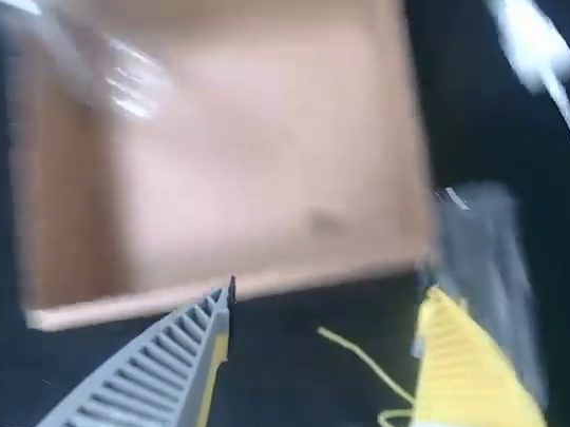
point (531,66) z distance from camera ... 230 mm
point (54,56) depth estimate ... 239 mm
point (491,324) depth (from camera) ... 225 mm
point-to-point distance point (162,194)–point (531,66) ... 192 mm
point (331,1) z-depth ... 250 mm
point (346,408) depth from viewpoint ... 229 mm
